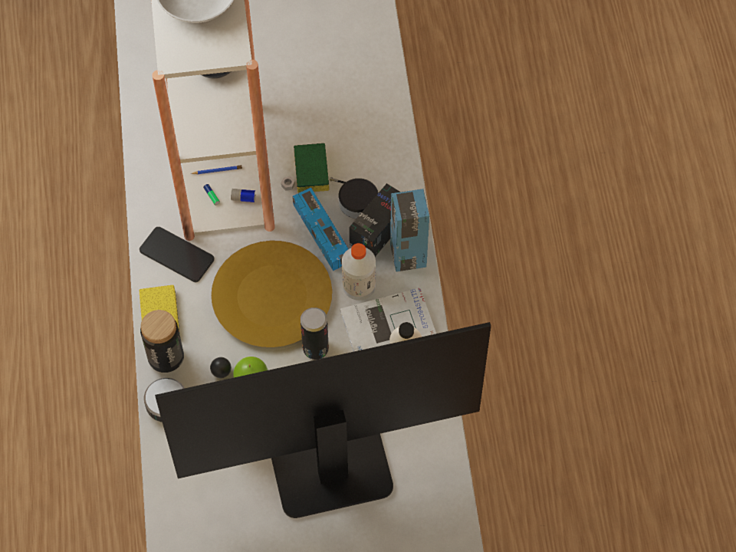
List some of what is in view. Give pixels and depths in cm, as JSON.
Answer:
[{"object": "book", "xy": [386, 318], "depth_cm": 340.4}, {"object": "can", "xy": [314, 333], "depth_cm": 326.7}]

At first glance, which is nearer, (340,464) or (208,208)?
(340,464)

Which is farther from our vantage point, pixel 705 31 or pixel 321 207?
pixel 705 31

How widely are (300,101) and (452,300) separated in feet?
2.481

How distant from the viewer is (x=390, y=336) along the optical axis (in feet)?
10.748

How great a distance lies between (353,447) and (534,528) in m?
0.781

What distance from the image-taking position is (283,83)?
370.4 cm

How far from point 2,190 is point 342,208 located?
47.52 inches

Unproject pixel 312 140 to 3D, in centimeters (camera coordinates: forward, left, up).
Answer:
(363.1, 12.1, 29.5)

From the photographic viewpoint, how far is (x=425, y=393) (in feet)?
9.992

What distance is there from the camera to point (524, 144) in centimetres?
439.4

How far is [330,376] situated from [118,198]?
159.3 cm

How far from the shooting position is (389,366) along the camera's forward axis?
9.542 feet

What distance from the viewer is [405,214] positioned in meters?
3.296

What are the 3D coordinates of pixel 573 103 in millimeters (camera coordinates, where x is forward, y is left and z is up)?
(4457, -551, 463)

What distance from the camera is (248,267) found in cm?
347.0

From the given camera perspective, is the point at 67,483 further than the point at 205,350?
Yes

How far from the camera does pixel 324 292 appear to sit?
11.270 feet
